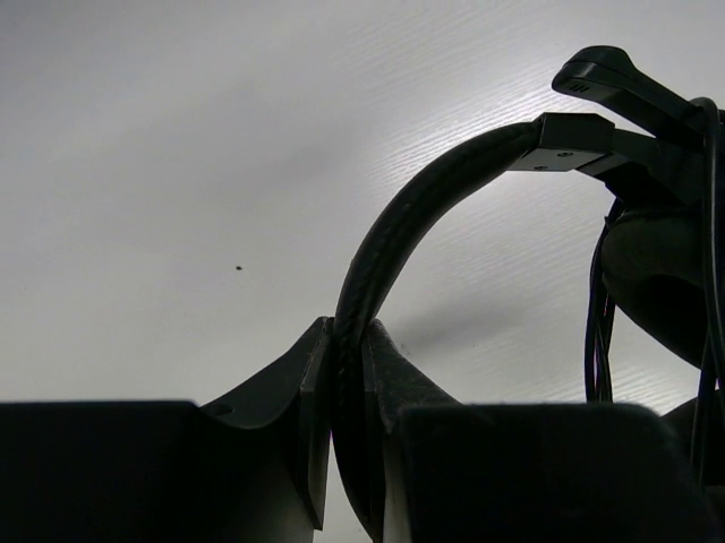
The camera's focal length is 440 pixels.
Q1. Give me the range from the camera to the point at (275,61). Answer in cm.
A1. Around 35.5 cm.

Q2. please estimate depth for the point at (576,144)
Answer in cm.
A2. Around 13.0 cm.

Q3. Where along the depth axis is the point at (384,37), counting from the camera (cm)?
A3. Around 34.6 cm.

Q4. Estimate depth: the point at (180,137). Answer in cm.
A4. Around 36.1 cm.

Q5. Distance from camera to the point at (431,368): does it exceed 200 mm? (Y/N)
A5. Y.

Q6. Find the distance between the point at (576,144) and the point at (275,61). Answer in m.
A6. Around 0.294 m.

